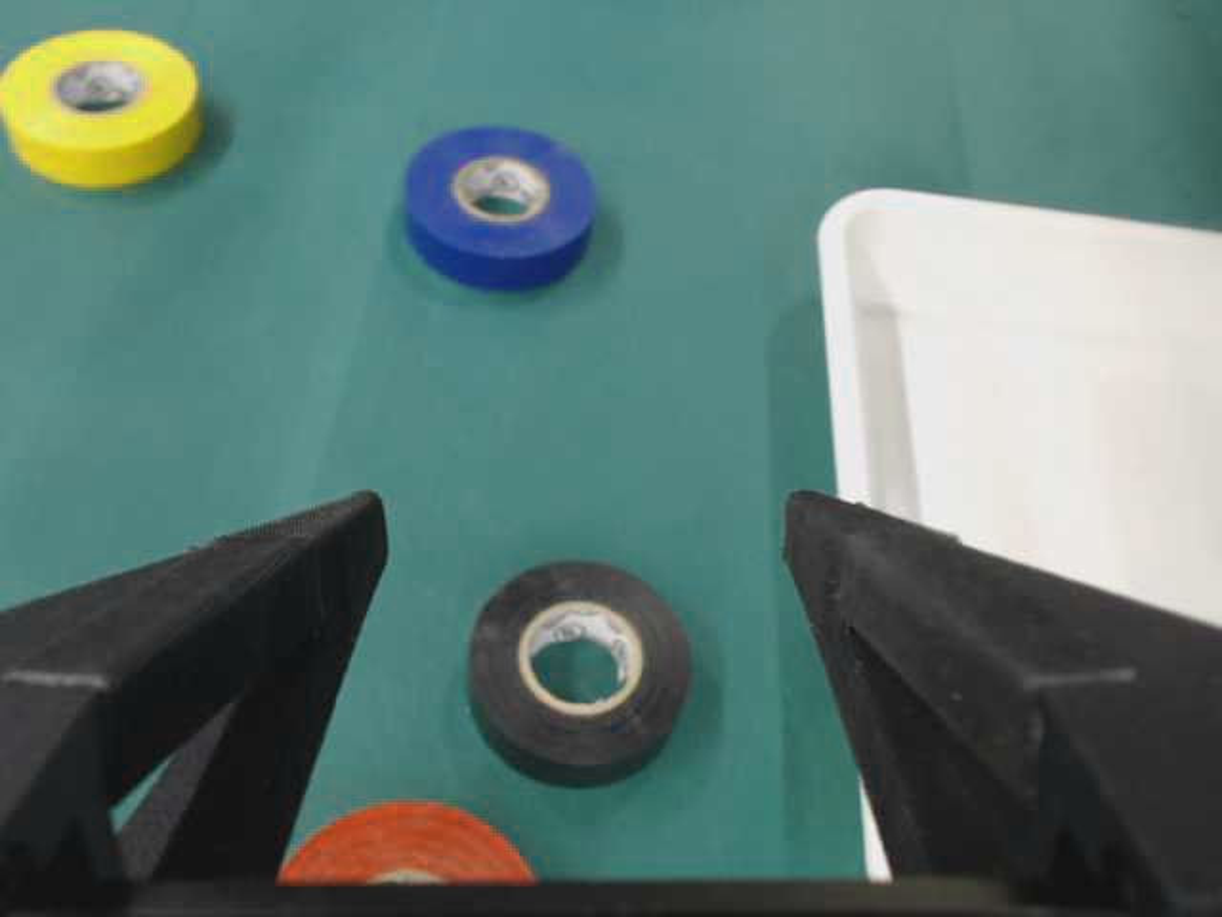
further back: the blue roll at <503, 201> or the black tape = blue roll
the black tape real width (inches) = 2.5
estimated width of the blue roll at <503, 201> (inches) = 2.8
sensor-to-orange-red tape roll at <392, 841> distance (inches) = 12.7
